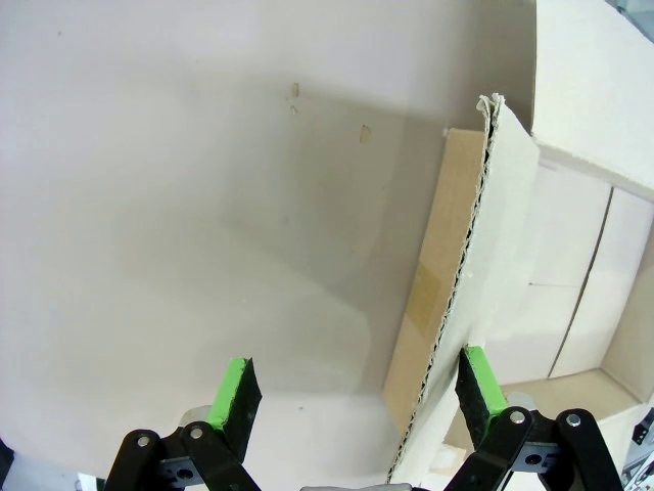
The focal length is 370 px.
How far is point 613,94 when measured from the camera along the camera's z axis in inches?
7.45

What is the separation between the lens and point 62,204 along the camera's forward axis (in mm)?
234

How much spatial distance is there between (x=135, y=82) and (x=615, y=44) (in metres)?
0.35

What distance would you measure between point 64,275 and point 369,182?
25.7cm

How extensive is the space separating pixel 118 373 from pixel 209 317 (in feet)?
0.36

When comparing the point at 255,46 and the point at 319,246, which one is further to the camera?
the point at 319,246

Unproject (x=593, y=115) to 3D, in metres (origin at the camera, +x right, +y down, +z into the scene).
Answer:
(0.176, -0.090, 0.188)

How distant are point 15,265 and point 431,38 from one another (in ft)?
1.28

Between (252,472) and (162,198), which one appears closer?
(162,198)

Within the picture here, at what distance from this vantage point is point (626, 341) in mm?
375

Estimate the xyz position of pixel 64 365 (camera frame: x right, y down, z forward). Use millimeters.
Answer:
(-245, 107, 274)

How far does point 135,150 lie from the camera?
234 millimetres

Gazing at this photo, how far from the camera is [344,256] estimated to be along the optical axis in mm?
288

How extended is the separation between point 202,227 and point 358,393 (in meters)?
0.21

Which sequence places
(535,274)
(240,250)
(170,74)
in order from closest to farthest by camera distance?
(170,74)
(240,250)
(535,274)

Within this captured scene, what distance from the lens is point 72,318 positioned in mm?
262

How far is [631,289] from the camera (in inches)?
14.97

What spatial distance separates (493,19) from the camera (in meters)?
0.24

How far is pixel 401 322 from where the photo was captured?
0.32 m

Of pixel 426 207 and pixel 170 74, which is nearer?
pixel 170 74

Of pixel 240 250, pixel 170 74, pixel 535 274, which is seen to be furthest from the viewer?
pixel 535 274

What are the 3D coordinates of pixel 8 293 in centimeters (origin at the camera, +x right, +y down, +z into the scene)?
(-28.7, 3.8, 24.3)
